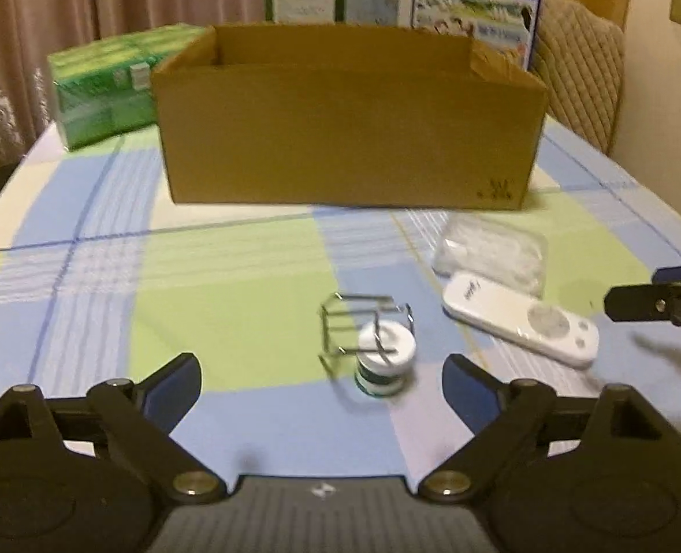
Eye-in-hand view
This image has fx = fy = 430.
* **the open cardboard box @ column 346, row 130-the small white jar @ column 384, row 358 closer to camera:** the small white jar
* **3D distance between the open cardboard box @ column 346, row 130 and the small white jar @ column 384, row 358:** 198 millimetres
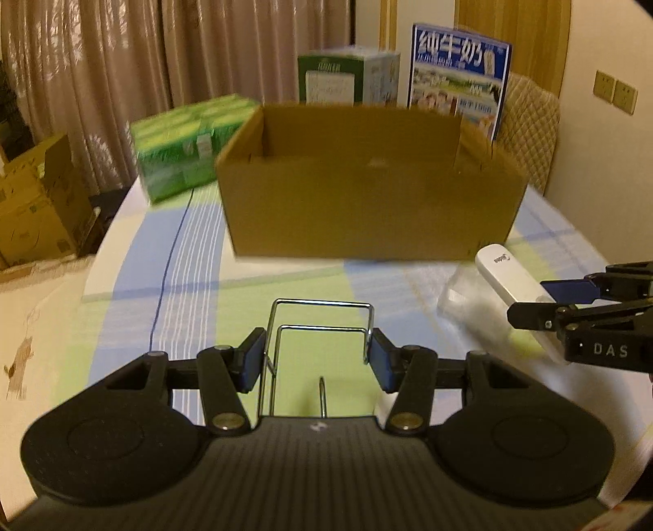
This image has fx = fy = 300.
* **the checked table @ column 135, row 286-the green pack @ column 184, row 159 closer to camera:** the checked table
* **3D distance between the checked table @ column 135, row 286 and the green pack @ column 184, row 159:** 223 millimetres
